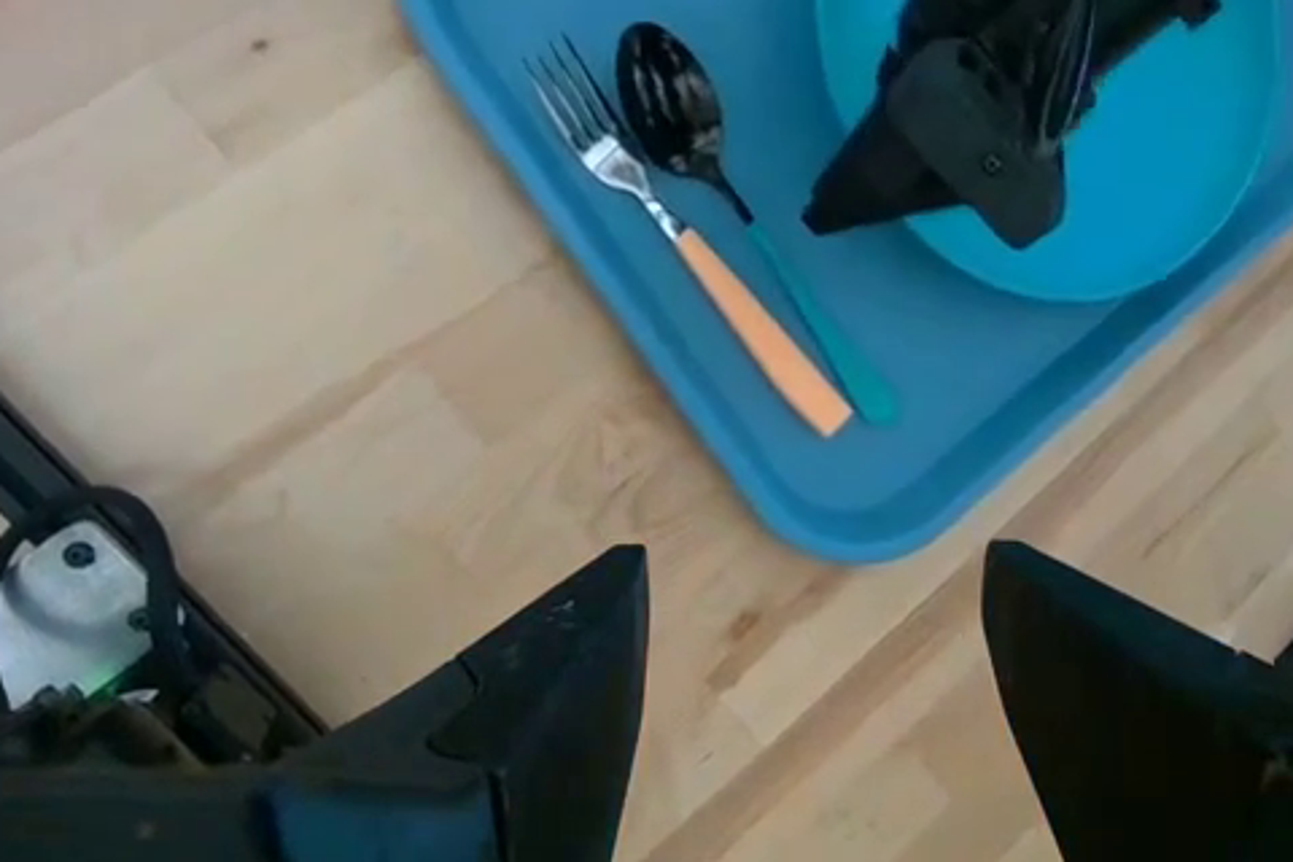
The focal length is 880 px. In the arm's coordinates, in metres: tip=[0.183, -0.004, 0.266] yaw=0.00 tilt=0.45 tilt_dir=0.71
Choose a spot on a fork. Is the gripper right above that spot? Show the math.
Fork: at (577, 106)
Spot straight below the gripper: (545, 438)
Gap right in the picture ≈ 0.015 m
Gap up in the picture ≈ 0.138 m
Picture right, in the arm's axes = (cos(yaw), sin(yaw)) = (cos(0.00), sin(0.00)) = (1.000, 0.000)
Picture up, in the arm's axes = (-sin(yaw), cos(yaw)) = (0.000, 1.000)
Move = gap right * picture right + gap up * picture up = 0.015 * (1.000, 0.000) + 0.138 * (0.000, 1.000) = (0.015, 0.138) m
Target = tip + move = (0.183, -0.004) + (0.015, 0.138) = (0.198, 0.134) m
Distance to move = sqrt(0.015^2 + 0.138^2) = 0.139 m
Lined up (within 0.02 m)? 0.139 >= 0.02, so no
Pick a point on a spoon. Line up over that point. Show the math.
Spoon: at (672, 109)
Spot straight below the gripper: (545, 438)
Gap right in the picture ≈ 0.053 m
Gap up in the picture ≈ 0.137 m
Picture right, in the arm's axes = (cos(yaw), sin(yaw)) = (cos(0.00), sin(0.00)) = (1.000, 0.000)
Picture up, in the arm's axes = (-sin(yaw), cos(yaw)) = (0.000, 1.000)
Move = gap right * picture right + gap up * picture up = 0.053 * (1.000, 0.000) + 0.137 * (0.000, 1.000) = (0.053, 0.137) m
Target = tip + move = (0.183, -0.004) + (0.053, 0.137) = (0.236, 0.133) m
Distance to move = sqrt(0.053^2 + 0.137^2) = 0.147 m
Lined up to begin with (within 0.02 m)? 0.147 >= 0.02, so no
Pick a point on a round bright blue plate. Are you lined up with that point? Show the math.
Round bright blue plate: at (1170, 141)
Spot straight below the gripper: (545, 438)
Gap right in the picture ≈ 0.316 m
Gap up in the picture ≈ 0.145 m
Picture right, in the arm's axes = (cos(yaw), sin(yaw)) = (cos(0.00), sin(0.00)) = (1.000, 0.000)
Picture up, in the arm's axes = (-sin(yaw), cos(yaw)) = (0.000, 1.000)
Move = gap right * picture right + gap up * picture up = 0.316 * (1.000, 0.000) + 0.145 * (0.000, 1.000) = (0.316, 0.145) m
Target = tip + move = (0.183, -0.004) + (0.316, 0.145) = (0.499, 0.141) m
Distance to move = sqrt(0.316^2 + 0.145^2) = 0.348 m
Lined up (within 0.02 m)? 0.348 >= 0.02, so no
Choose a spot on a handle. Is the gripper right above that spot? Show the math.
Handle: at (779, 356)
Spot straight below the gripper: (545, 438)
Gap right in the picture ≈ 0.102 m
Gap up in the picture ≈ 0.034 m
Picture right, in the arm's axes = (cos(yaw), sin(yaw)) = (cos(0.00), sin(0.00)) = (1.000, 0.000)
Picture up, in the arm's axes = (-sin(yaw), cos(yaw)) = (0.000, 1.000)
Move = gap right * picture right + gap up * picture up = 0.102 * (1.000, 0.000) + 0.034 * (0.000, 1.000) = (0.102, 0.034) m
Target = tip + move = (0.183, -0.004) + (0.102, 0.034) = (0.285, 0.030) m
Distance to move = sqrt(0.102^2 + 0.034^2) = 0.108 m
Lined up (within 0.02 m)? 0.108 >= 0.02, so no
